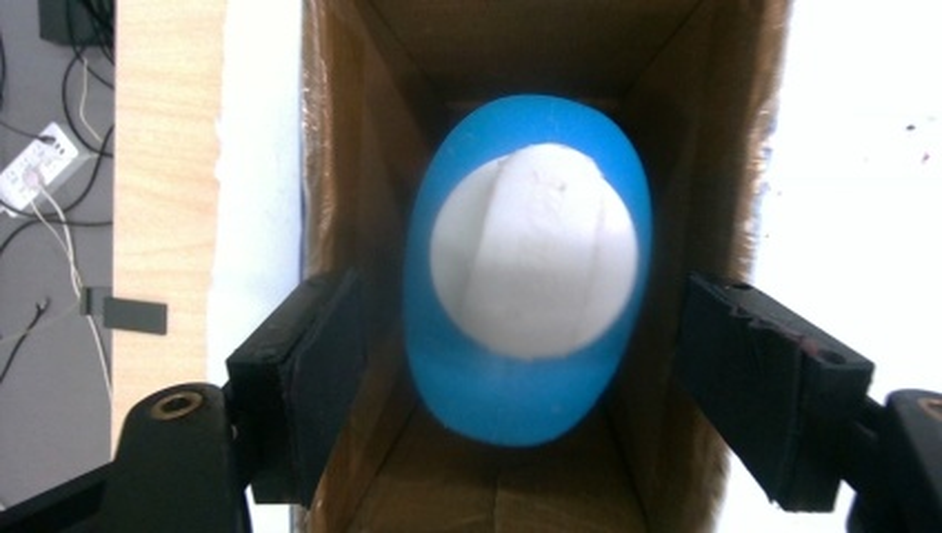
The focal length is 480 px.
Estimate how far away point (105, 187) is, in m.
1.01
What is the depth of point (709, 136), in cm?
11.9
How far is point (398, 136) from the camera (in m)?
0.17
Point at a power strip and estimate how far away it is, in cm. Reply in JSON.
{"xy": [43, 165], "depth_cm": 101.0}
